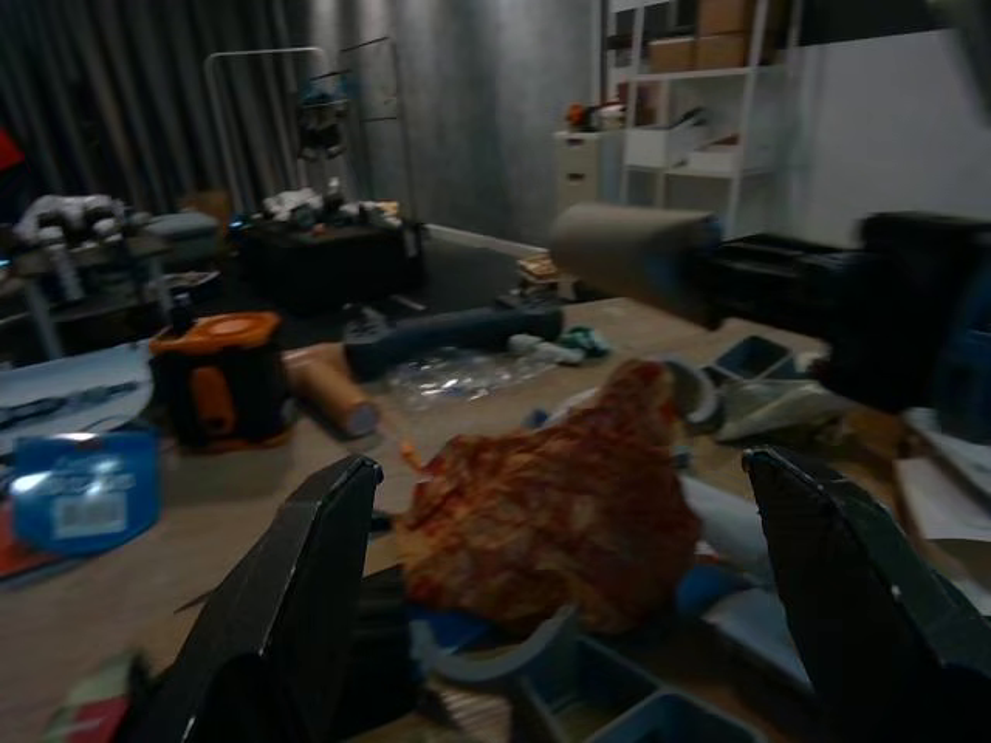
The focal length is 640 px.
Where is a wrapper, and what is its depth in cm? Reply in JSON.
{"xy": [558, 519], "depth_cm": 29.1}
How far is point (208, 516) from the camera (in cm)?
39.4
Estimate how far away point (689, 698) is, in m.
0.226
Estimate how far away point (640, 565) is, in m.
0.288
